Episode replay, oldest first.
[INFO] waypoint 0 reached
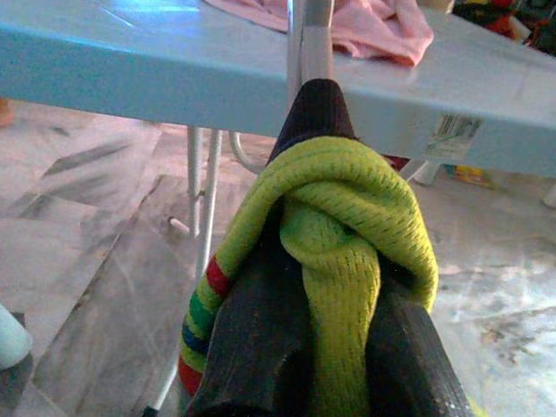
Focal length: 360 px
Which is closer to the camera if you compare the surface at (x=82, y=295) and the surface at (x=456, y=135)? the surface at (x=456, y=135)
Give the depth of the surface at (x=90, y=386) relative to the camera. roughly 72.7 cm
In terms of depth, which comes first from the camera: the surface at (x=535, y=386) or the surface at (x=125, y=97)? the surface at (x=125, y=97)
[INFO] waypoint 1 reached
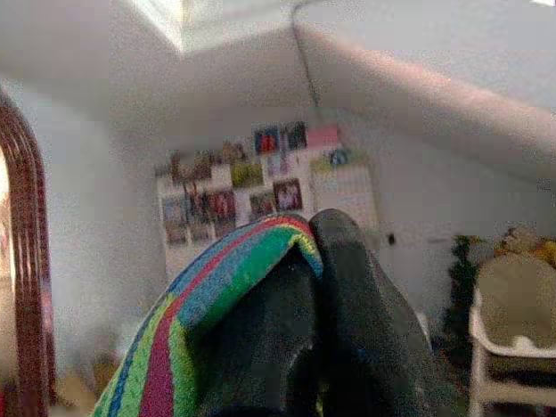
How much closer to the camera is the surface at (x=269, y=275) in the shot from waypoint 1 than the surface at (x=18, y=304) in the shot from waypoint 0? 76.2 cm
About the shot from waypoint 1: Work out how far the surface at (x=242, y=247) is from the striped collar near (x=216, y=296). roughly 1.0 cm
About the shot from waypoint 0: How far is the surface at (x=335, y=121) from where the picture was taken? roughly 7.6 cm
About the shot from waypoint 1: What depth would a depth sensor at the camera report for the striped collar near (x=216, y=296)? roughly 6.1 cm
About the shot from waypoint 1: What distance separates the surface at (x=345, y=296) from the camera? roughly 6.1 cm
